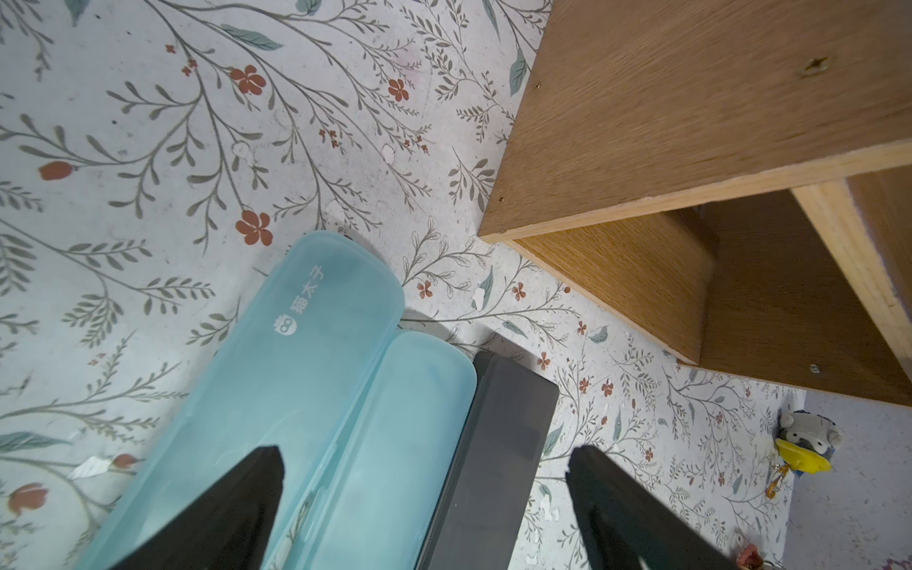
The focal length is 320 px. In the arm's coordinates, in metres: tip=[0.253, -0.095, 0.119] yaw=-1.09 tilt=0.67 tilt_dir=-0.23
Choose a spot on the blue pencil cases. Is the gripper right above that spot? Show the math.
Blue pencil cases: pixel (316, 356)
Where the gripper would land: (350, 376)
Offset right in the picture ≈ -0.019 m
Offset up in the picture ≈ 0.013 m
Picture right, in the arm's axes = (cos(yaw), sin(yaw)) = (cos(-1.09), sin(-1.09)) = (0.462, -0.887)
Picture up, in the arm's axes = (-sin(yaw), cos(yaw)) = (0.887, 0.462)
Move = offset right × picture right + offset up × picture up = -0.019 × (0.462, -0.887) + 0.013 × (0.887, 0.462) = (0.003, 0.023) m
New position = tip + move = (0.253, -0.095) + (0.003, 0.023) = (0.256, -0.072) m
Distance to move = √(0.003² + 0.023²) = 0.023 m
Lined up (within 0.02 m)? 0.023 ≥ 0.02, so no
